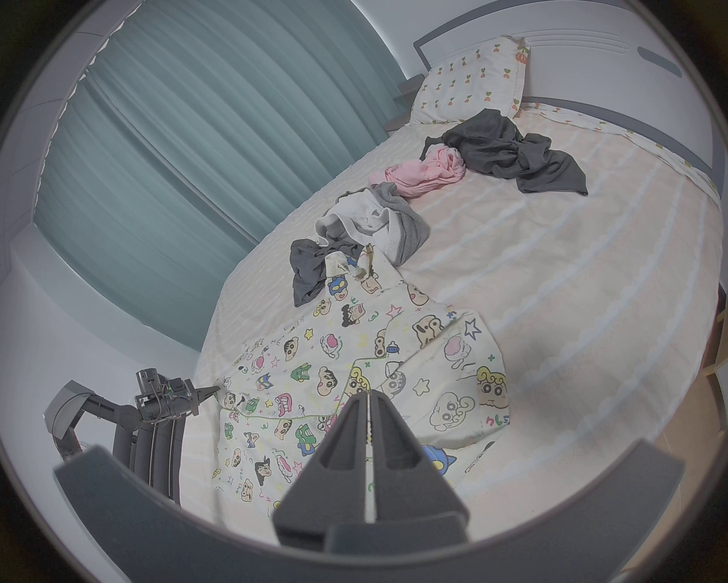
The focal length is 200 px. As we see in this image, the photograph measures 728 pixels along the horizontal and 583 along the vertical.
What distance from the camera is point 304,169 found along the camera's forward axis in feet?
3.97

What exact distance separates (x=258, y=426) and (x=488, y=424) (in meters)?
0.41

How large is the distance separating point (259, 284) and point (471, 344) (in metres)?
0.80

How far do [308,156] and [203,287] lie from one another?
1429 millimetres

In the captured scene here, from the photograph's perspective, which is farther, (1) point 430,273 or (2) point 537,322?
(1) point 430,273

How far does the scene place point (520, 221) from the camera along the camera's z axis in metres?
0.26

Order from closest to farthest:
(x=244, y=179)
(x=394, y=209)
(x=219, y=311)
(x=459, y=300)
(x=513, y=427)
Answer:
(x=513, y=427), (x=459, y=300), (x=394, y=209), (x=219, y=311), (x=244, y=179)

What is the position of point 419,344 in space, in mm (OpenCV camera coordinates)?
(75, 71, 254)

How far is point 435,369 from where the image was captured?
227 millimetres

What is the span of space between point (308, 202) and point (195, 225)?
95.0 cm

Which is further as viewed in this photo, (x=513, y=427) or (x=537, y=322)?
(x=537, y=322)

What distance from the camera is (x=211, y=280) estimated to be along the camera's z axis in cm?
146.1

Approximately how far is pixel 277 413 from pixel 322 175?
1.44m

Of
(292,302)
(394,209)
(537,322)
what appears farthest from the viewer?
(292,302)

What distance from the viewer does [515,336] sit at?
0.19m

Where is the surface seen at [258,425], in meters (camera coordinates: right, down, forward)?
(-0.217, 0.277, 0.329)

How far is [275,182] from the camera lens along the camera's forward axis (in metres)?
1.20

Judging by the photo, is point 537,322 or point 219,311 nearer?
point 537,322

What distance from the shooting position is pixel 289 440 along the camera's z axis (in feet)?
0.90

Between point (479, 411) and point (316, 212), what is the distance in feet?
2.95

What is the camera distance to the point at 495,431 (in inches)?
5.73

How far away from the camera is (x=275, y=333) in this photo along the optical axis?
47.9 centimetres

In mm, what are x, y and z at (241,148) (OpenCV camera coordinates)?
(-805, -944, 982)
